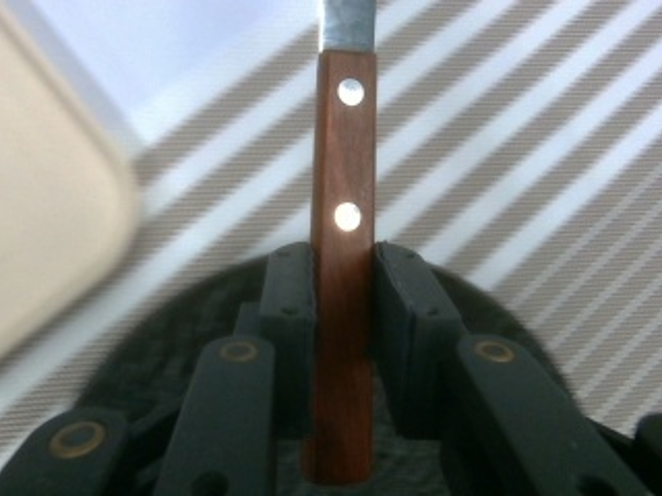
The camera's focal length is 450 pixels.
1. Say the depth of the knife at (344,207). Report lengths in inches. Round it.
3
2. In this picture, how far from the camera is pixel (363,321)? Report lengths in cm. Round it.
9
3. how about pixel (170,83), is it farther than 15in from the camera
No.
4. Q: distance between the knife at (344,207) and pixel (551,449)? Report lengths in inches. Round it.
2
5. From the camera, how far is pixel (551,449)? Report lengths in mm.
49
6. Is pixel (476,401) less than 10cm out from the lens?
Yes.
